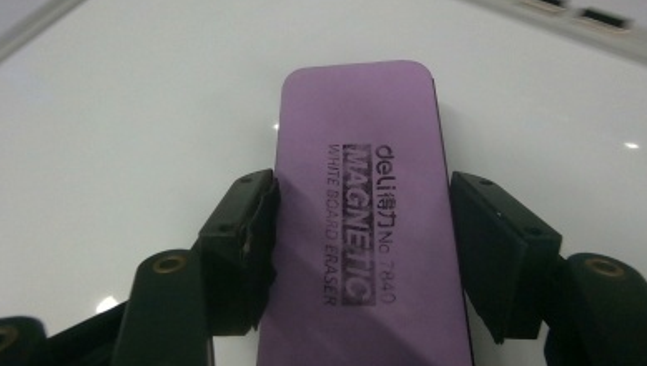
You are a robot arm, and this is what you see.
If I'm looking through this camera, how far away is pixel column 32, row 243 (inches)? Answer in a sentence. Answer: Looking through the camera, pixel column 32, row 243 is about 5.6 in away.
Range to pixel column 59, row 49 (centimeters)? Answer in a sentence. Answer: Pixel column 59, row 49 sits 19.2 cm from the camera.
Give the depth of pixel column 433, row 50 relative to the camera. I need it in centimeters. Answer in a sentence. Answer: Pixel column 433, row 50 has a depth from the camera of 15.9 cm.
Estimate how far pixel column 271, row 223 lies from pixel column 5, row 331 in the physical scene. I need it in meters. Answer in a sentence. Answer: The straight-line distance between pixel column 5, row 331 and pixel column 271, row 223 is 0.049 m.
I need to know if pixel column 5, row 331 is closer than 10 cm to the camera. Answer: yes
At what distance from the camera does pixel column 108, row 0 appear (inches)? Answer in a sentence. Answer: Pixel column 108, row 0 lies at roughly 8.0 in from the camera.
